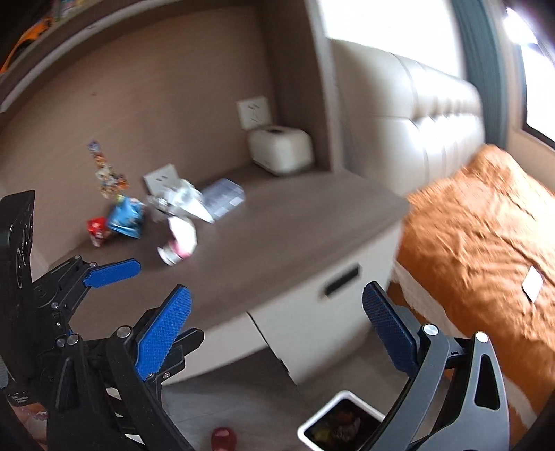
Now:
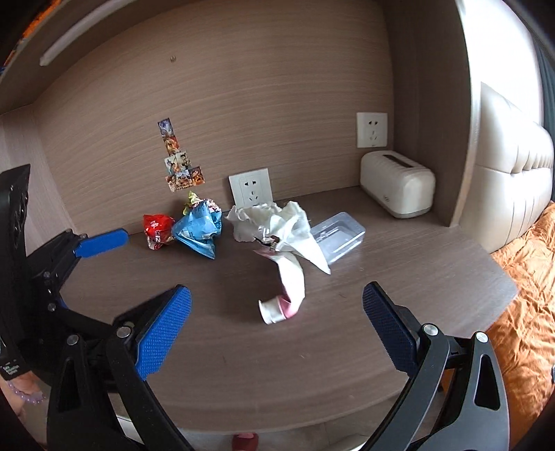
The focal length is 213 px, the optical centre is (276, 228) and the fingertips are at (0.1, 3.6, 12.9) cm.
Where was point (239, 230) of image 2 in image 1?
[154, 213]
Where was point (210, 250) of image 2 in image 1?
[136, 233]
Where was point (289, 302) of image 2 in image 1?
[175, 241]
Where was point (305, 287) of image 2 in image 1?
[197, 236]
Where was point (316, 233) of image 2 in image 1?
[205, 199]
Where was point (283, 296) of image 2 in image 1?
[172, 239]
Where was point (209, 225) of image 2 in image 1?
[132, 213]
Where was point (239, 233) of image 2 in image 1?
[154, 216]
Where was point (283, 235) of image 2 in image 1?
[175, 202]
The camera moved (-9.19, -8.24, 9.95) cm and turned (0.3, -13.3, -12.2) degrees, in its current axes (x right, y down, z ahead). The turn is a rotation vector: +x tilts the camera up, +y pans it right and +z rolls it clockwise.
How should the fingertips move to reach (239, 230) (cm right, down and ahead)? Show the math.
Same point in image 1: (154, 213)
Lens distortion: too large to triangulate
Depth by eye ≈ 37.7 cm
Right of the camera = (x − centre x) × depth ÷ focal length = (239 − 276) × 37.7 ÷ 213 = -6.5 cm
Down from the camera = (y − centre y) × depth ÷ focal length = (230 − 228) × 37.7 ÷ 213 = 0.4 cm
From the fingertips = (right, down, depth) − fingertips = (-6.5, 0.4, 37.7) − (0.1, 3.6, 12.9) = (-6.6, -3.2, 24.8) cm
Between the fingers? no
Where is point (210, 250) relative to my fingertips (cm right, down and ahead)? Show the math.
Same point in image 1: (136, 233)
Lens distortion: too large to triangulate
Depth by eye ≈ 35.5 cm
Right of the camera ≈ -11.5 cm
Down from the camera ≈ 4.0 cm
From the fingertips = (right, down, depth) − fingertips = (-11.5, 4.0, 35.5) − (0.1, 3.6, 12.9) = (-11.6, 0.4, 22.6) cm
Between the fingers? no
